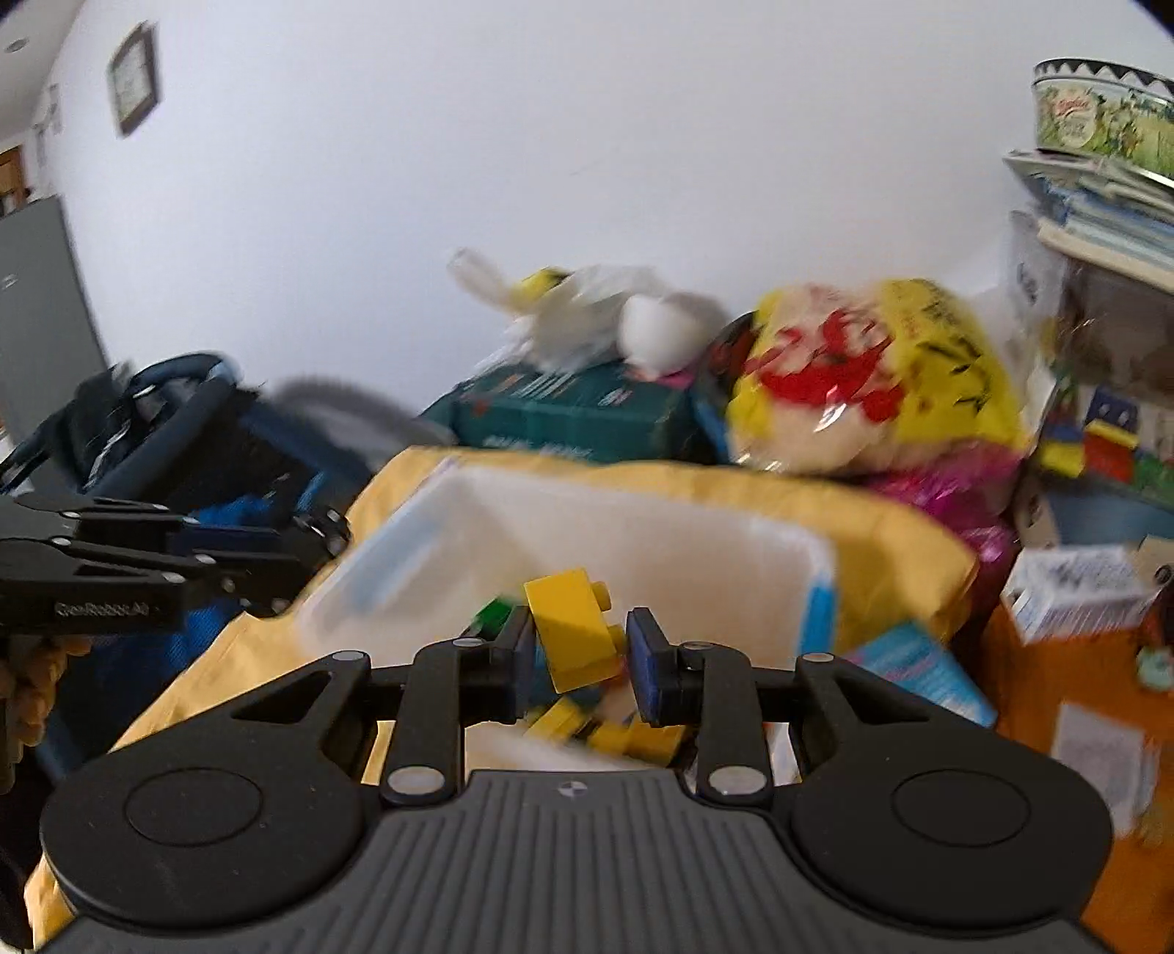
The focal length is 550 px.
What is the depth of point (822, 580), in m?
0.260
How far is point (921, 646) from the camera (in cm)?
29.6
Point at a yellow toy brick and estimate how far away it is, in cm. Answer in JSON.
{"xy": [569, 604], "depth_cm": 13.7}
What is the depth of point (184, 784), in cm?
4.5
